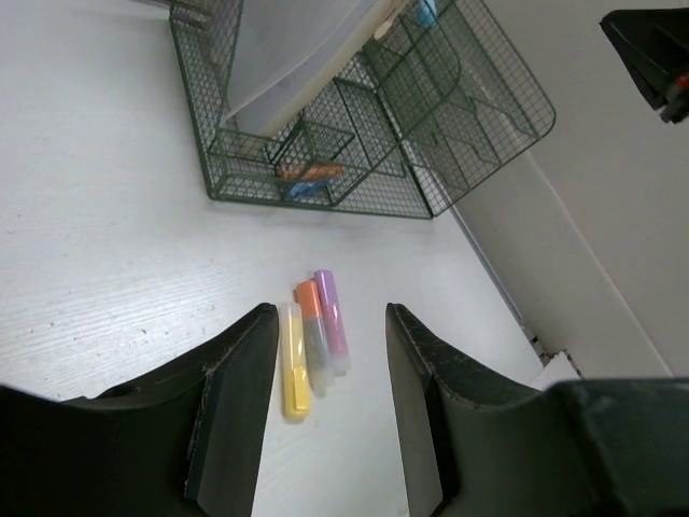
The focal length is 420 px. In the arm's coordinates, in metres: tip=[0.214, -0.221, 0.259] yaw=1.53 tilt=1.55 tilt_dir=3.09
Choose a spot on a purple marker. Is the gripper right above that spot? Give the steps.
Purple marker: at (324, 279)
Going straight down, the gripper lands at: (149, 457)
Gap right in the picture ~ 0.134 m
Gap up in the picture ~ 0.205 m
Picture right, in the arm's axes = (cos(yaw), sin(yaw)) = (cos(1.53), sin(1.53)) = (0.041, 0.999)
Picture up, in the arm's axes = (-sin(yaw), cos(yaw)) = (-0.999, 0.041)
Move = gap right * picture right + gap up * picture up = 0.134 * (0.041, 0.999) + 0.205 * (-0.999, 0.041) = (-0.199, 0.142) m
Goal = tip + move = (0.214, -0.221) + (-0.199, 0.142) = (0.015, -0.079) m
Distance to move = sqrt((-0.199)**2 + 0.142**2) = 0.244 m
Lined up (within 0.02 m)? 0.244 >= 0.02, so no
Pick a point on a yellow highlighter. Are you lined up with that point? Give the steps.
Yellow highlighter: at (295, 379)
Going straight down, the gripper lands at: (149, 457)
Gap right in the picture ~ 0.110 m
Gap up in the picture ~ 0.082 m
Picture right, in the arm's axes = (cos(yaw), sin(yaw)) = (cos(1.53), sin(1.53)) = (0.041, 0.999)
Picture up, in the arm's axes = (-sin(yaw), cos(yaw)) = (-0.999, 0.041)
Move = gap right * picture right + gap up * picture up = 0.110 * (0.041, 0.999) + 0.082 * (-0.999, 0.041) = (-0.077, 0.113) m
Goal = tip + move = (0.214, -0.221) + (-0.077, 0.113) = (0.137, -0.108) m
Distance to move = sqrt((-0.077)**2 + 0.113**2) = 0.137 m
Lined up (within 0.02 m)? 0.137 >= 0.02, so no
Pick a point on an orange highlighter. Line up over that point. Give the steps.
Orange highlighter: at (321, 376)
Going straight down, the gripper lands at: (149, 457)
Gap right in the picture ~ 0.145 m
Gap up in the picture ~ 0.097 m
Picture right, in the arm's axes = (cos(yaw), sin(yaw)) = (cos(1.53), sin(1.53)) = (0.041, 0.999)
Picture up, in the arm's axes = (-sin(yaw), cos(yaw)) = (-0.999, 0.041)
Move = gap right * picture right + gap up * picture up = 0.145 * (0.041, 0.999) + 0.097 * (-0.999, 0.041) = (-0.091, 0.149) m
Goal = tip + move = (0.214, -0.221) + (-0.091, 0.149) = (0.123, -0.072) m
Distance to move = sqrt((-0.091)**2 + 0.149**2) = 0.175 m
Lined up already (within 0.02 m)? 0.175 >= 0.02, so no
